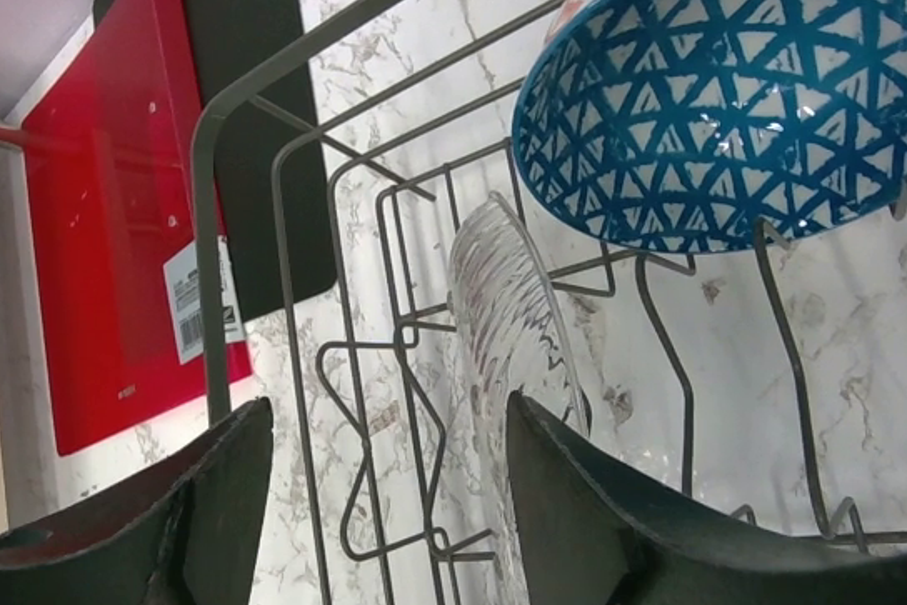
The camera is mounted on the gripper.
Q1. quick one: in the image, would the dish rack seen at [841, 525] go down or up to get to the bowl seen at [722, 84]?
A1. up

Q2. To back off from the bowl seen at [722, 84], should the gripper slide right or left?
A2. left

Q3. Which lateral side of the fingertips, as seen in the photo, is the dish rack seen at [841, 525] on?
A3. right

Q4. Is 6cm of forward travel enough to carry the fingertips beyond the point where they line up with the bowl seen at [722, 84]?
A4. no

